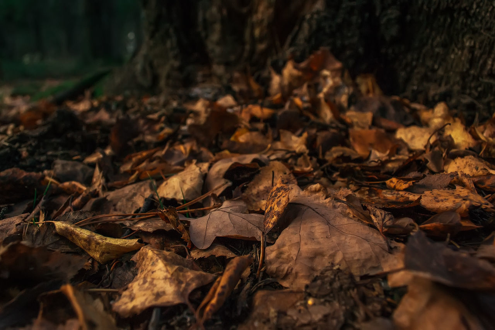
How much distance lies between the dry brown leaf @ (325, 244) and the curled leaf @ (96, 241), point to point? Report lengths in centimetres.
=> Roughly 17.9 centimetres
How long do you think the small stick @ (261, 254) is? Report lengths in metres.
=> Roughly 0.035 metres
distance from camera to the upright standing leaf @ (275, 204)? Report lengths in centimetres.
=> Roughly 29.4 centimetres
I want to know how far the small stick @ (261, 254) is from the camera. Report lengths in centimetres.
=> Roughly 28.2 centimetres
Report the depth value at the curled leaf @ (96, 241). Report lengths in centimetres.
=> Roughly 29.5 centimetres
